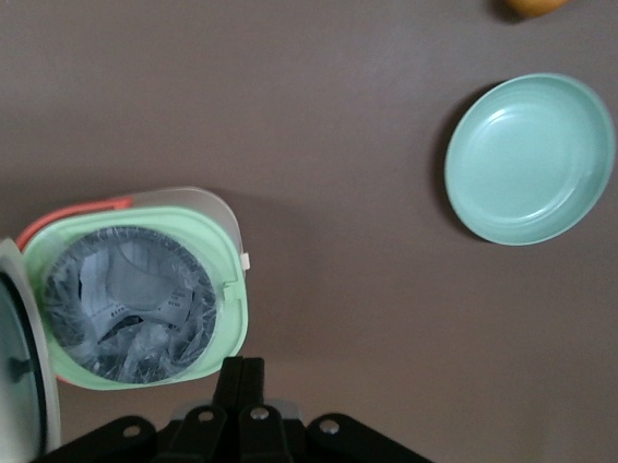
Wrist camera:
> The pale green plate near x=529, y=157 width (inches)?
7.9
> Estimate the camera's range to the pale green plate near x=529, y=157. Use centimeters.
50.1
